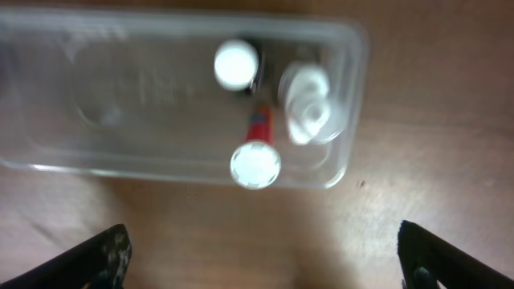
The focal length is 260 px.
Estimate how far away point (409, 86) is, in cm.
28.9
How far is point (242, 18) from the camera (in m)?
0.28
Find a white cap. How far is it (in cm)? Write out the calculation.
Position in the image: (255, 164)
Edges: (230, 165), (280, 165)
Apparent size = 280 - 230 = 50 px
Actual size ~ 3.4 cm
Distance = focal length * actual size / apparent size = 260 * 3.4 / 50 = 17.7 cm
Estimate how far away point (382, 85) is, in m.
0.29
